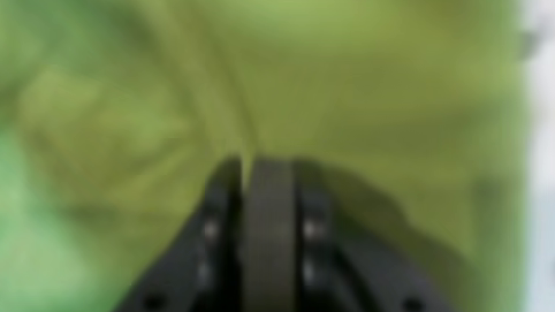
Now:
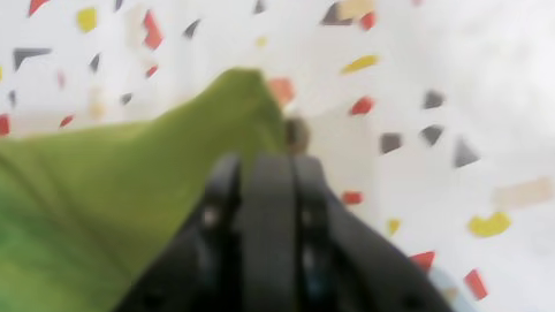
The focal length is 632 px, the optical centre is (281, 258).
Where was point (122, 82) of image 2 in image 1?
out of view
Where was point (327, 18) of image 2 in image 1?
out of view
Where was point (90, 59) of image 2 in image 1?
out of view
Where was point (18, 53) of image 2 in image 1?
out of view
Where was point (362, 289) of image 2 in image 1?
on the gripper
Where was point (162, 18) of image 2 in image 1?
out of view
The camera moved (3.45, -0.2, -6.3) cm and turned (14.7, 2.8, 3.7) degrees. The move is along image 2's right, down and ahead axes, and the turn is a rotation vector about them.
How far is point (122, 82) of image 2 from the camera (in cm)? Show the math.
Match in image 1: out of view, so can't triangulate
Depth ≈ 25.7 cm
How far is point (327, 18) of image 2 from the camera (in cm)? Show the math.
Match in image 1: out of view, so can't triangulate
Depth ≈ 21.8 cm
